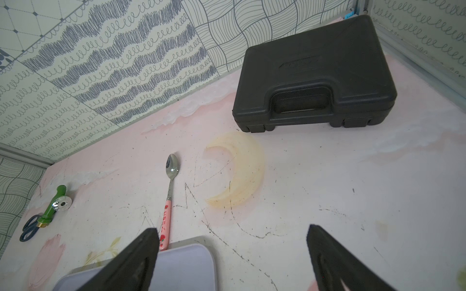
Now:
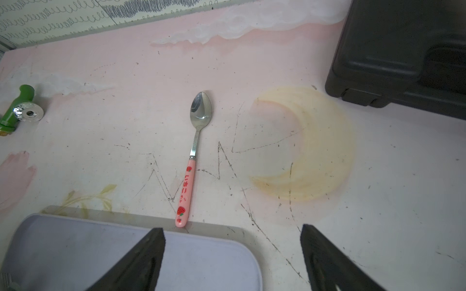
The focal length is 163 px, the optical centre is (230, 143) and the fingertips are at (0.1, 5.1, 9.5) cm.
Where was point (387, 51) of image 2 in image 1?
[251, 103]
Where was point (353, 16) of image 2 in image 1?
[236, 89]
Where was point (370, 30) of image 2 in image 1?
[243, 94]
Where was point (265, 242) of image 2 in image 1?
[218, 241]
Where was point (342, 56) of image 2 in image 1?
[233, 111]
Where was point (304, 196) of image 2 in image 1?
[239, 201]
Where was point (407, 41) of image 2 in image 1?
[259, 95]
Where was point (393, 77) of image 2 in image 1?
[258, 115]
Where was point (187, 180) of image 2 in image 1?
[165, 215]
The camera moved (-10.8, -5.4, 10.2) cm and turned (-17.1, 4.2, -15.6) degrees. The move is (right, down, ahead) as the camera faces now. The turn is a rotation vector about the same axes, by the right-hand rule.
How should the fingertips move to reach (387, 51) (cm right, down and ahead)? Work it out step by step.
In image 1: (251, 103)
Lens distortion: small
Without the rotation = (251, 103) rotated by (17.1, -4.2, 15.6) degrees = (259, 54)
Parallax in x = 259 - 387 = -128 px
Pixels from centre = 259 - 230 = 29 px
Depth = (focal length * move right - pixels from centre * move ahead) / parallax = (163 * (-10.8) - 29 * 10.2) / (-128) = (-1760.4 - 295.8) / (-128) = -2056.2 / (-128) = 16.1 cm
Right of the camera ~ 15.6 cm
Down from the camera ~ -8.4 cm
From the fingertips = (right, down, depth) - fingertips = (15.6, -8.4, 16.1) - (0.1, 5.1, 9.5) = (15.5, -13.5, 6.6) cm
Between the fingers? no
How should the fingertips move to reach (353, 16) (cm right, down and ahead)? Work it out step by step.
In image 1: (236, 89)
Lens distortion: small
Without the rotation = (236, 89) rotated by (17.1, -4.2, 15.6) degrees = (248, 31)
Parallax in x = 248 - 353 = -105 px
Pixels from centre = 248 - 230 = 18 px
Depth = (focal length * move right - pixels from centre * move ahead) / parallax = (163 * (-10.8) - 18 * 10.2) / (-105) = (-1760.4 - 183.6) / (-105) = -1944 / (-105) = 18.5 cm
Right of the camera ~ 14.0 cm
Down from the camera ~ -13.5 cm
From the fingertips = (right, down, depth) - fingertips = (14.0, -13.5, 18.5) - (0.1, 5.1, 9.5) = (13.9, -18.6, 9.0) cm
Between the fingers? no
